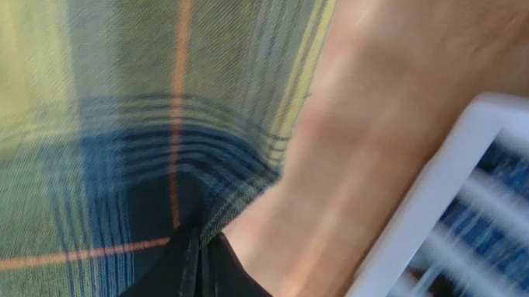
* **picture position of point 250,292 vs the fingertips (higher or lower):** Lower
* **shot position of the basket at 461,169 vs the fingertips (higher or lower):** Higher
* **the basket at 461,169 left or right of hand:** Right
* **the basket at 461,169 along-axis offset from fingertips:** 0.8 inches
